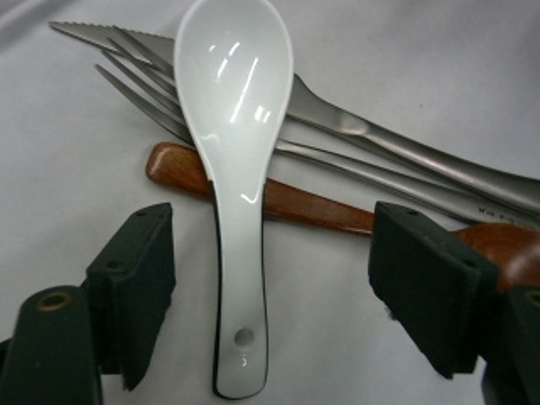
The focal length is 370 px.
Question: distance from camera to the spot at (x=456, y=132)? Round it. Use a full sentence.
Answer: The depth of the spot at (x=456, y=132) is 17 cm.

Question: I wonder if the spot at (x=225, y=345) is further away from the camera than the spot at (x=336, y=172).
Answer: no

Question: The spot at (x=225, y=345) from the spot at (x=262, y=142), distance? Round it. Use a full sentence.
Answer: The spot at (x=225, y=345) and the spot at (x=262, y=142) are 7 cm apart.

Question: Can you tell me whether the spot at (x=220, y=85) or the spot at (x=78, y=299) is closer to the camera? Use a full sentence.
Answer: Looking at the spot at (x=220, y=85) and the spot at (x=78, y=299), the camera sits closer to the spot at (x=78, y=299).

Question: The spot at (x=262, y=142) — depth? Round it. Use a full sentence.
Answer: The picture puts the spot at (x=262, y=142) at a depth of 13 cm.

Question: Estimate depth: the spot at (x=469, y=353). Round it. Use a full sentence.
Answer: The spot at (x=469, y=353) appears at a camera distance of 7 cm.

